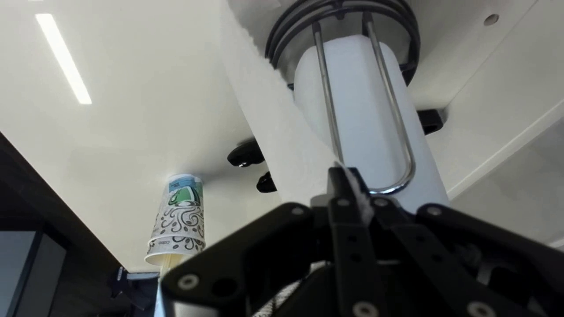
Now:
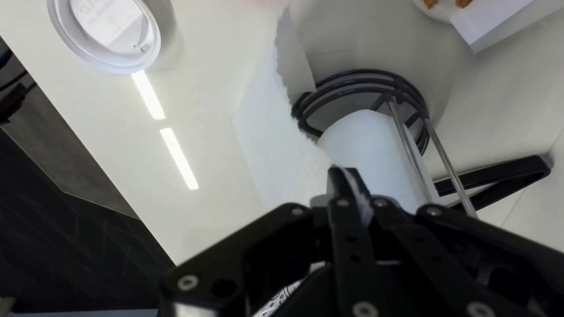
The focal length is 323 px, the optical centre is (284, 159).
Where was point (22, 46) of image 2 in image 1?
out of view
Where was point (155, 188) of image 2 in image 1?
[31, 94]
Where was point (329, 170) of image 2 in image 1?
on the gripper
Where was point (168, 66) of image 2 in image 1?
out of view
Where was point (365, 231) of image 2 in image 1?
on the gripper
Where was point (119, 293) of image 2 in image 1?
out of view
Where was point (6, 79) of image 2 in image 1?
out of view
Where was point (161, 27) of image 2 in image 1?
out of view
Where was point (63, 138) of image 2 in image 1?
out of view
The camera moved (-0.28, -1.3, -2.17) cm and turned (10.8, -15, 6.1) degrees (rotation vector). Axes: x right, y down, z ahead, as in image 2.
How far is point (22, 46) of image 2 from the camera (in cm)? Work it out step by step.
Match in image 1: out of view, so can't triangulate
Estimated depth ≈ 31.9 cm
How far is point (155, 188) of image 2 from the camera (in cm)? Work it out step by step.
Match in image 1: (31, 94)
Lens distortion: small
Without the rotation = (31, 94) rotated by (-10.8, 15, -6.1) degrees = (147, 180)
Parallax in x = 147 - 155 = -8 px, too small to triangulate
Estimated depth ≈ 47.4 cm
